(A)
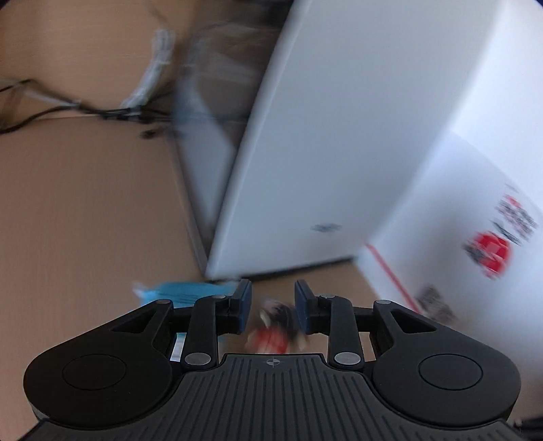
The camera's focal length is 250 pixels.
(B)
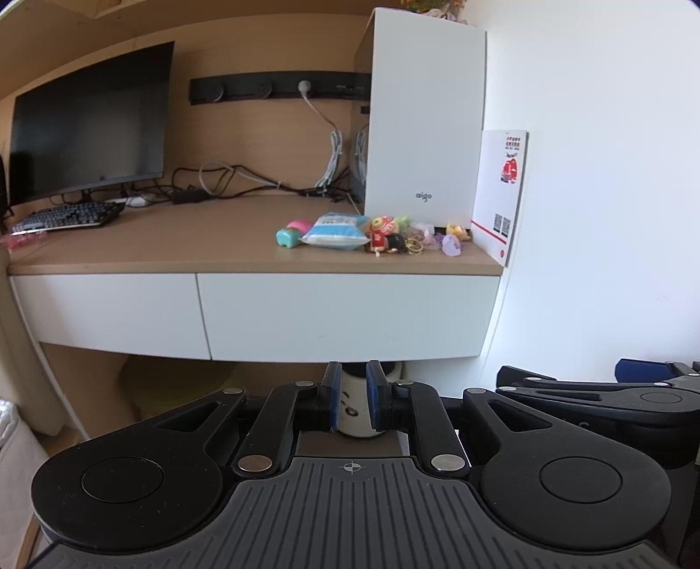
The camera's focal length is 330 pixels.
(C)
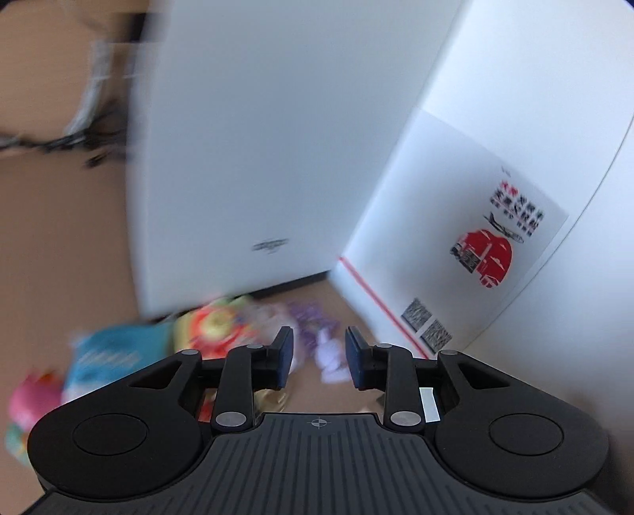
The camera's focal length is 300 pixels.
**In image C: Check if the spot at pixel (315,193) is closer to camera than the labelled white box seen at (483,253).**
no

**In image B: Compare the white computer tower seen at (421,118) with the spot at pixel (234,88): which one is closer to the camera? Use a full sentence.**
The white computer tower seen at (421,118) and the spot at pixel (234,88) differ in depth, and the closer of them is the white computer tower seen at (421,118).

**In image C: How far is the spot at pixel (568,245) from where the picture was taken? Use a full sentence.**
From where the picture was taken, the spot at pixel (568,245) is about 14.1 centimetres away.

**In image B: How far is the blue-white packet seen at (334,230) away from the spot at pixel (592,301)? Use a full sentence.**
The 3D distance between the blue-white packet seen at (334,230) and the spot at pixel (592,301) comes to 35.5 centimetres.

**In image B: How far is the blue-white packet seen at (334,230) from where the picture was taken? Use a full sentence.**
The camera depth at the blue-white packet seen at (334,230) is 46.8 centimetres.

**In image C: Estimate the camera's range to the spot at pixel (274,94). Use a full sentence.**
Relative to the camera, the spot at pixel (274,94) sits at a depth of 14.9 centimetres.

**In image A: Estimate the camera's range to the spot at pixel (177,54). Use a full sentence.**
The spot at pixel (177,54) lies at roughly 35.6 centimetres from the camera.

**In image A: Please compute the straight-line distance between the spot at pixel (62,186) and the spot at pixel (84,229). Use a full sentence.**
The spot at pixel (62,186) and the spot at pixel (84,229) sit about 9.2 centimetres from each other.

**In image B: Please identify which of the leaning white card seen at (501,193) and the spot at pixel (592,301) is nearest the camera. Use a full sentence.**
Of the leaning white card seen at (501,193) and the spot at pixel (592,301), the lower depth value goes to the spot at pixel (592,301).

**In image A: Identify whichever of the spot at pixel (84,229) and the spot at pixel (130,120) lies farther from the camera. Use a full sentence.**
Between the spot at pixel (84,229) and the spot at pixel (130,120), the one lying at greater depth is the spot at pixel (130,120).

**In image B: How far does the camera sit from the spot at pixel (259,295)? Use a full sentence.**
The spot at pixel (259,295) lies at roughly 45.8 centimetres from the camera.

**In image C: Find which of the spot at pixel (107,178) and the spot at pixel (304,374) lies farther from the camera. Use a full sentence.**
Measured from the camera, the farther of the spot at pixel (107,178) and the spot at pixel (304,374) is the spot at pixel (107,178).

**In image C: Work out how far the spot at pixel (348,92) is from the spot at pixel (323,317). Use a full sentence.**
The vector from the spot at pixel (348,92) to the spot at pixel (323,317) has a length of 20.5 centimetres.

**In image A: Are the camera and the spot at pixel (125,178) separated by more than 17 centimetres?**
yes

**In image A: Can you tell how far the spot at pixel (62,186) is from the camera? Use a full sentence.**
The spot at pixel (62,186) sits 23.6 centimetres from the camera.

